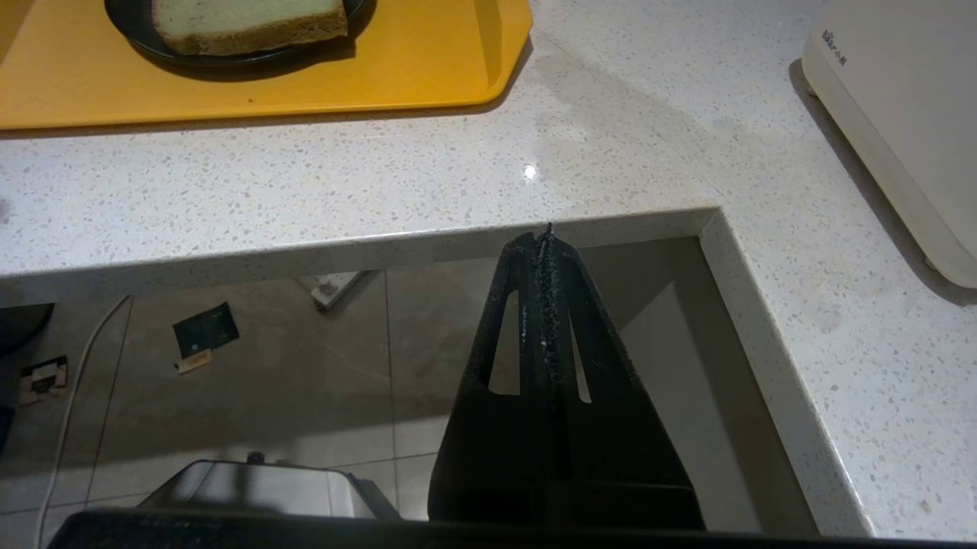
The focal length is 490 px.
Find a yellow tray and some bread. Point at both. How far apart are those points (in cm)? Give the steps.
Yellow tray: at (439, 46), depth ≈ 39.2 cm
Bread: at (204, 27), depth ≈ 33.8 cm
Gap across the image ≈ 15.7 cm
Depth gap = 39.2 - 33.8 = 5.4 cm
Distance = sqrt(gap across the image^2 + depth gap^2) = sqrt(15.7^2 + 5.4^2) = 16.6 cm
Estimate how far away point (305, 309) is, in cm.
112.2
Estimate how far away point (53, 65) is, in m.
0.351
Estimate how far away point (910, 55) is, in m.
0.296
